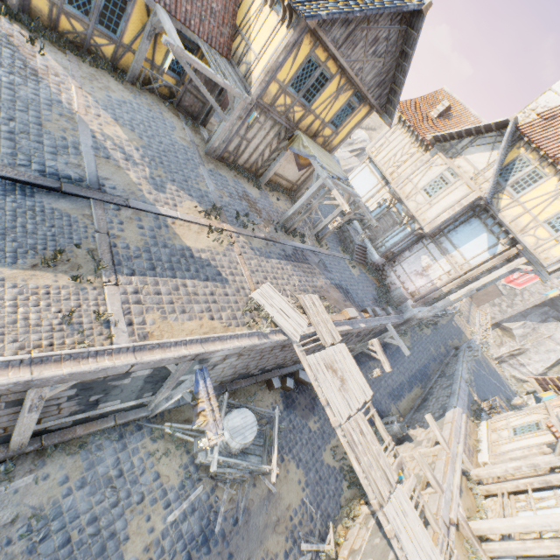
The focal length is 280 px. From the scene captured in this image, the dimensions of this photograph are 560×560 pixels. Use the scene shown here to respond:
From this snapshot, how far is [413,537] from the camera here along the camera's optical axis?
718 centimetres

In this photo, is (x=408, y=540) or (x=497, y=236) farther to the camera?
(x=497, y=236)

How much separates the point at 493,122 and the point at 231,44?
12.9 meters

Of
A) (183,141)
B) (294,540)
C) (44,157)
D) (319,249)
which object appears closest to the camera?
(44,157)

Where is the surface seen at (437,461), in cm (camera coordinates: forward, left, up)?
(1114, -625, -722)

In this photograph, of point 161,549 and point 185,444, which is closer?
point 161,549

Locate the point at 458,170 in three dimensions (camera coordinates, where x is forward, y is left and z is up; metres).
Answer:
(15.38, -9.83, 6.03)

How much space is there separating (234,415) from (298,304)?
424cm

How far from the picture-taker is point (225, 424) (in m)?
7.60

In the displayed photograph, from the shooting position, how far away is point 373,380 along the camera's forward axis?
17.1 meters

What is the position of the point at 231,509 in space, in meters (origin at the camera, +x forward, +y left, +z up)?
(8.04, 1.39, -6.59)

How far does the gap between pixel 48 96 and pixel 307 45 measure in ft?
27.4

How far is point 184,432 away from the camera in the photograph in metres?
7.98

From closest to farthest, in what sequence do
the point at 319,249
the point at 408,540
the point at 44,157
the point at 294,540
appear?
the point at 44,157 → the point at 408,540 → the point at 294,540 → the point at 319,249

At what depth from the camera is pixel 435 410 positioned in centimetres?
1570

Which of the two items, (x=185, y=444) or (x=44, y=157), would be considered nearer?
(x=44, y=157)

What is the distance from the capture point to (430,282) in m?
16.7

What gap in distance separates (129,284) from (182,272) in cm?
148

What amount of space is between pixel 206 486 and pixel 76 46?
15.1 m

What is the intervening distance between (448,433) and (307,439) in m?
6.59

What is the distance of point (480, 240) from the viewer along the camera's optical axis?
15.2 metres

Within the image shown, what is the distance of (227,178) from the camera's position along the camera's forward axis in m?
12.2

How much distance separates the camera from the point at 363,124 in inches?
2675
